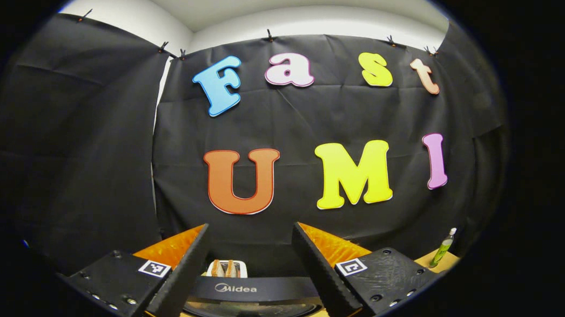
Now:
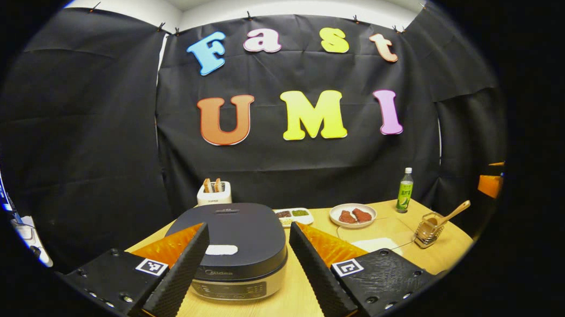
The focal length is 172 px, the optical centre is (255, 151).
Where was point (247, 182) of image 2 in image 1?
[267, 255]
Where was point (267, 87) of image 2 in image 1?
[296, 137]
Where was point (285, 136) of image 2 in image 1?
[319, 205]
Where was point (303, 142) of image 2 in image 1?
[341, 210]
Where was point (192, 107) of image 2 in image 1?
[197, 160]
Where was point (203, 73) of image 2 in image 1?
[212, 113]
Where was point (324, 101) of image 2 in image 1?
[369, 155]
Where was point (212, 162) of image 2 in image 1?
[222, 231]
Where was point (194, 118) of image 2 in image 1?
[199, 176]
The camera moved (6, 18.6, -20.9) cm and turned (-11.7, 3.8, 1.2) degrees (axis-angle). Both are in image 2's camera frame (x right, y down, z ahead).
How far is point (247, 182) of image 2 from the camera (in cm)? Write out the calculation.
In image 1: (267, 255)
Lens distortion: too large to triangulate
Depth ≈ 86.6 cm
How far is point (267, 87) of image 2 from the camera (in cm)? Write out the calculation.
In image 1: (296, 137)
Lens distortion: too large to triangulate
Depth ≈ 86.3 cm
